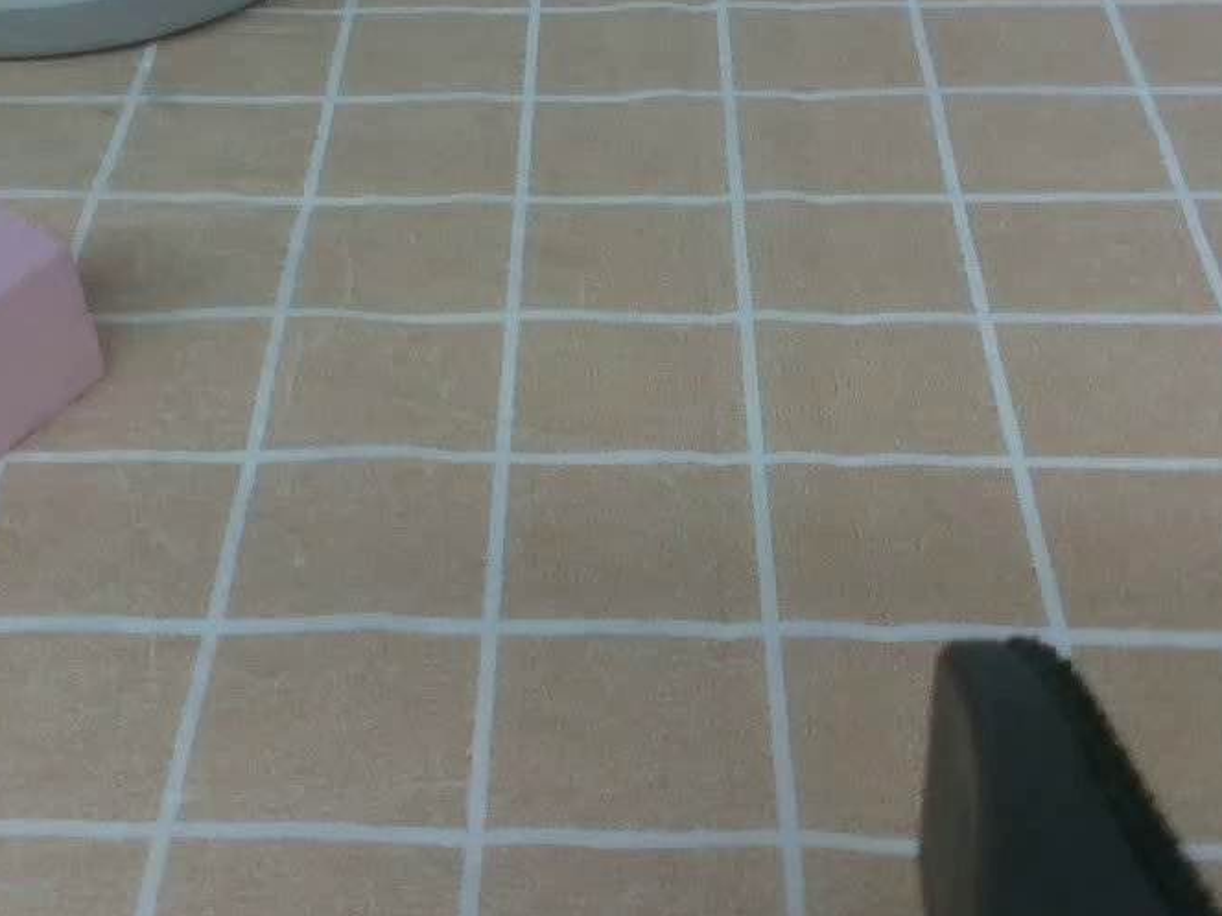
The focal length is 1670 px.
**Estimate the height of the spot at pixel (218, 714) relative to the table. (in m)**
~0.000 m

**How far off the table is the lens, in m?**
~0.228 m

